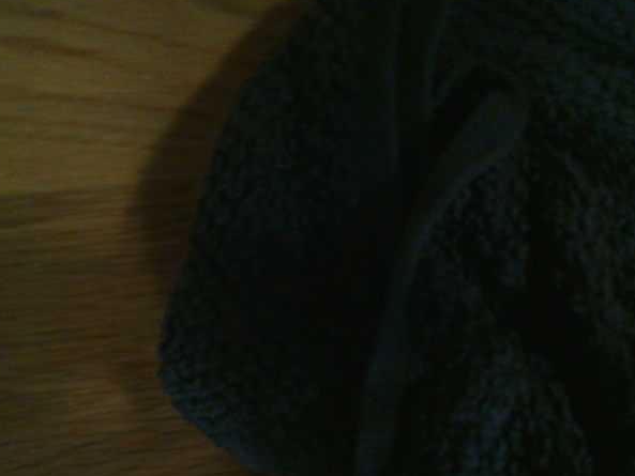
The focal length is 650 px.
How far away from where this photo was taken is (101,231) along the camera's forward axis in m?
0.149

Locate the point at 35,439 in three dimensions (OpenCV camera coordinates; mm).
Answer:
(-63, 45, 149)

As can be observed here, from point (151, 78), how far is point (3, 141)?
0.036 metres

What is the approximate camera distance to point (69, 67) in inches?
5.85

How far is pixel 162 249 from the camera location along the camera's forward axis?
0.150m

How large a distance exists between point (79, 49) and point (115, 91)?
1.2 centimetres

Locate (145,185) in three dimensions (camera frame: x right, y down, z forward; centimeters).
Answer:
(-3.9, -1.2, 15.0)

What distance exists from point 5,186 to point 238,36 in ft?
0.205

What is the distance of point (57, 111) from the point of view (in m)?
0.149

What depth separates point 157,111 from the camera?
0.491ft

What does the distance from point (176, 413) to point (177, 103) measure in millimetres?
71

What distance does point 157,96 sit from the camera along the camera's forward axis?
150 mm

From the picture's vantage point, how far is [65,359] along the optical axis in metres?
0.149

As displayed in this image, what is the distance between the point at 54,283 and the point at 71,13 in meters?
0.061

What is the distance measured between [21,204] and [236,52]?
2.34 inches

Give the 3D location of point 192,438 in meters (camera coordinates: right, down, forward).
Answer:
(-0.029, 0.046, 0.150)

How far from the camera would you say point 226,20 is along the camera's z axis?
15.0cm

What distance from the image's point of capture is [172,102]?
150 millimetres
